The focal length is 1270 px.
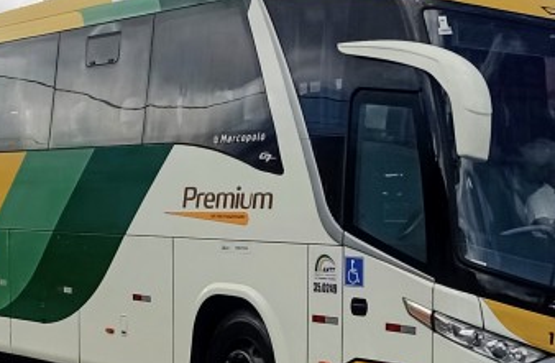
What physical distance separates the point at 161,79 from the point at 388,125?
289 cm

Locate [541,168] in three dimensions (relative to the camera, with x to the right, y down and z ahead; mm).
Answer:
(1728, -86, 8341)

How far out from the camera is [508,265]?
808 cm

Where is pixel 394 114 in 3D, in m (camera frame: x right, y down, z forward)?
(0.80, -0.46, 8.63)

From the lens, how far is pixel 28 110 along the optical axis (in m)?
12.8

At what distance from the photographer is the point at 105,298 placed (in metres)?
11.4

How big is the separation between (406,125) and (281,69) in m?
1.39

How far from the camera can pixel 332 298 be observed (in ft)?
29.3

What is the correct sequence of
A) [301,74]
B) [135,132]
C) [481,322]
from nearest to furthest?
[481,322] < [301,74] < [135,132]

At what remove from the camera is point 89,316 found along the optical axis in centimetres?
1158

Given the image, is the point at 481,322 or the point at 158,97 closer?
the point at 481,322

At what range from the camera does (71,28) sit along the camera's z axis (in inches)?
487

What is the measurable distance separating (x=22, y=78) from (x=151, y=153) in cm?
283

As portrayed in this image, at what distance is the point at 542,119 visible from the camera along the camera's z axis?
847cm

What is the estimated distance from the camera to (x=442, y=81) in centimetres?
787

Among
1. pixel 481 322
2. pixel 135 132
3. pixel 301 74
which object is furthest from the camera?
pixel 135 132

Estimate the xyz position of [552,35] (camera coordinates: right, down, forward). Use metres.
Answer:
(1.92, -1.02, 8.90)

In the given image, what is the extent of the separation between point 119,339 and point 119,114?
2010 millimetres

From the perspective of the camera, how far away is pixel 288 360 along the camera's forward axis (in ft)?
30.5

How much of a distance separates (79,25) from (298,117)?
3.71 metres

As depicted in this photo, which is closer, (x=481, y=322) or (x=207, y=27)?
(x=481, y=322)

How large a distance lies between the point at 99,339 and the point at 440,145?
4.48 metres

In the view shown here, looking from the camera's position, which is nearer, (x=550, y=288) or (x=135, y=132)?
(x=550, y=288)
